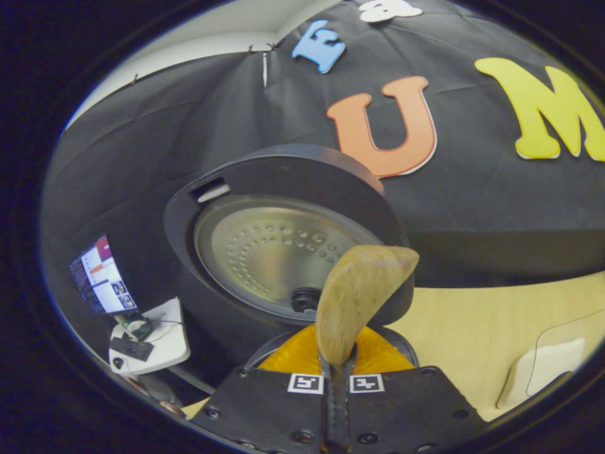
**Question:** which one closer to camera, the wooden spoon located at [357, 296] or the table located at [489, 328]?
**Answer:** the wooden spoon

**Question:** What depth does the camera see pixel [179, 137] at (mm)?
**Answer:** 784mm

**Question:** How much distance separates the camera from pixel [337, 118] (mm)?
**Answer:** 552mm

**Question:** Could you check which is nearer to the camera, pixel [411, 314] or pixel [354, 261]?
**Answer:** pixel [354, 261]

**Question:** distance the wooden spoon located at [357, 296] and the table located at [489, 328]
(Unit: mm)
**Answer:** 389mm

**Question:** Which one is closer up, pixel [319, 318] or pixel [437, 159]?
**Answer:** pixel [319, 318]

